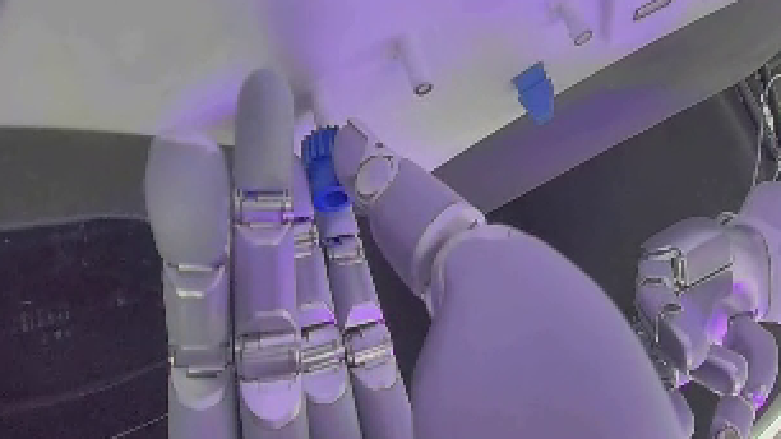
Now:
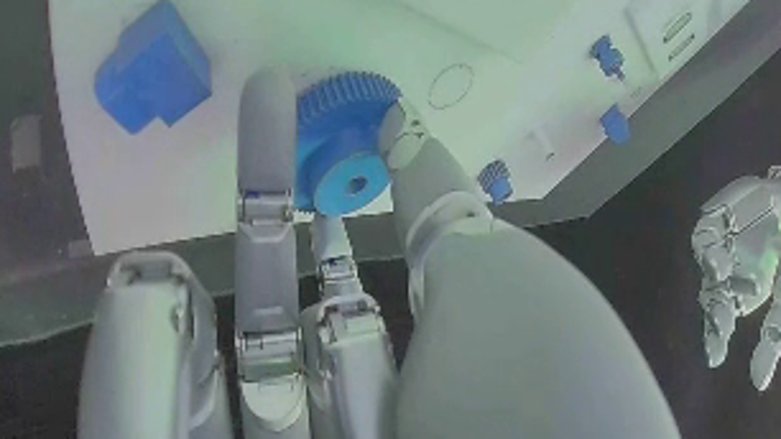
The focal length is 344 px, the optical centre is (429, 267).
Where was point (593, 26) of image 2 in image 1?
out of view
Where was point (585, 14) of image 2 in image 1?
out of view
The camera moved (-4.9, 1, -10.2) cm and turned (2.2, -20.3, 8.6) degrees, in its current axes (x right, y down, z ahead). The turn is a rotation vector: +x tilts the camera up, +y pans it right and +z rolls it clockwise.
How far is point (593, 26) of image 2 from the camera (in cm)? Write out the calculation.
Match in image 1: out of view, so can't triangulate
Depth by eye: about 15.1 cm
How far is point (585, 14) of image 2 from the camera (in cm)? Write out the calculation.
Match in image 1: out of view, so can't triangulate
Depth by eye: about 14.1 cm
